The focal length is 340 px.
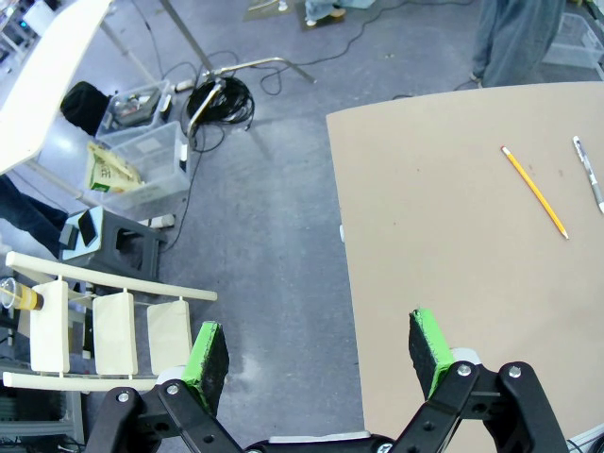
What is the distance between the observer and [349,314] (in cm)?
130.6

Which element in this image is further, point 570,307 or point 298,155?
point 298,155

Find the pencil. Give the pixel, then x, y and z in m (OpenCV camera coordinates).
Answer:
[535, 192], at (0.359, -0.059, 0.437)

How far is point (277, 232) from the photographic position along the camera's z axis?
59.52 inches

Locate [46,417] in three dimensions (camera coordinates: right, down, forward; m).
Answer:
(-1.365, 1.001, 1.262)

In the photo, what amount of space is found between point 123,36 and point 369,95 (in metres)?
2.614

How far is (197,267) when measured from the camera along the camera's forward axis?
156.5 centimetres

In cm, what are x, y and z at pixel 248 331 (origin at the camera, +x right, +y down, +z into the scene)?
(-22.3, 42.8, 139.7)

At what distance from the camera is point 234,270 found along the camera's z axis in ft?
4.950

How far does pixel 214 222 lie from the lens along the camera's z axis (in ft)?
5.321

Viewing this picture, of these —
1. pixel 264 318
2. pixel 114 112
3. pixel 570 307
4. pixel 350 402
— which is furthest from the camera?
pixel 114 112

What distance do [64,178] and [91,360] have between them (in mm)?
1346

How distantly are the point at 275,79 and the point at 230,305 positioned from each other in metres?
1.270

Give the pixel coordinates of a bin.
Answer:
[142, 156]

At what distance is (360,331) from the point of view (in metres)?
0.449

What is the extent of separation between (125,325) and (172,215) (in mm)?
714

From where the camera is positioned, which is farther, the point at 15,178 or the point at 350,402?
the point at 15,178

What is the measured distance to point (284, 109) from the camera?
5.736ft

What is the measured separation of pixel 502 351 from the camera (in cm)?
38.7
